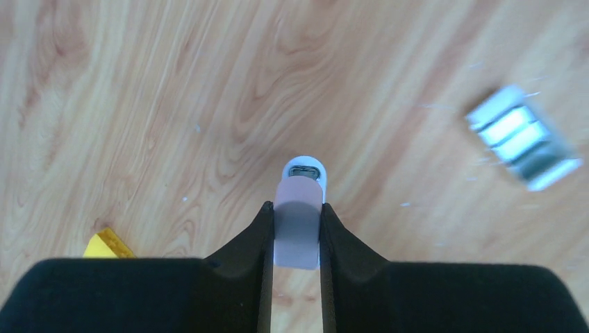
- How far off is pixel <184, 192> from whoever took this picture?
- 0.261 m
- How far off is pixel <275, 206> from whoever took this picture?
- 0.126 m
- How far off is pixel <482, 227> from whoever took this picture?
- 0.216 m
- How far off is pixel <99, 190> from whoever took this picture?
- 0.280 m
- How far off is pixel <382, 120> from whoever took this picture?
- 0.214 m
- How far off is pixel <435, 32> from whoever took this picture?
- 0.194 m
